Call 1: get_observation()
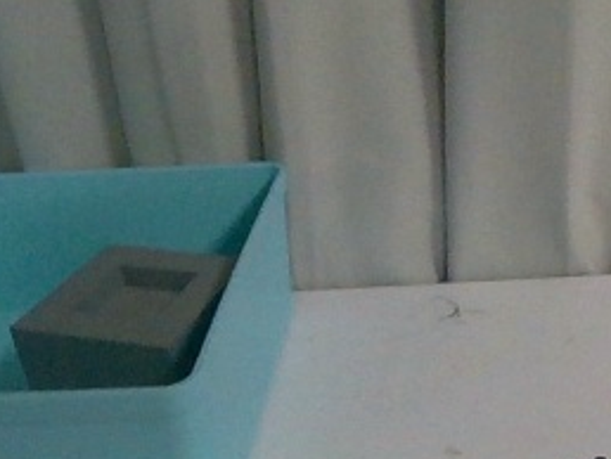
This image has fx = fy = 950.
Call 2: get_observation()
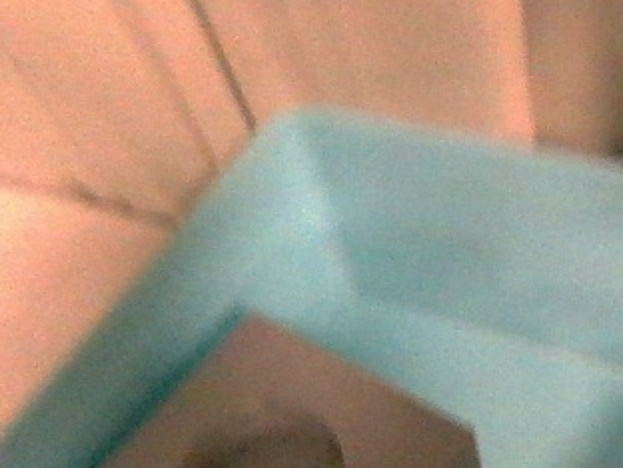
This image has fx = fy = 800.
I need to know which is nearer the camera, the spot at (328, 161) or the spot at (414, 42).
That's the spot at (414, 42).
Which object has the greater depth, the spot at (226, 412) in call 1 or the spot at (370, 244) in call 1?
That would be the spot at (370, 244) in call 1.
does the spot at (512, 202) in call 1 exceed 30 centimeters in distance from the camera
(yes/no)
Yes.
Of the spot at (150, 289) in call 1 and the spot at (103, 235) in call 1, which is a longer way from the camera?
Looks like the spot at (103, 235) in call 1.
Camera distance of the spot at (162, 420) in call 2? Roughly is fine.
Around 24 centimeters.
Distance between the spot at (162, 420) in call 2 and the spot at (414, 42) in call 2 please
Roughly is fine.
approx 14 centimeters
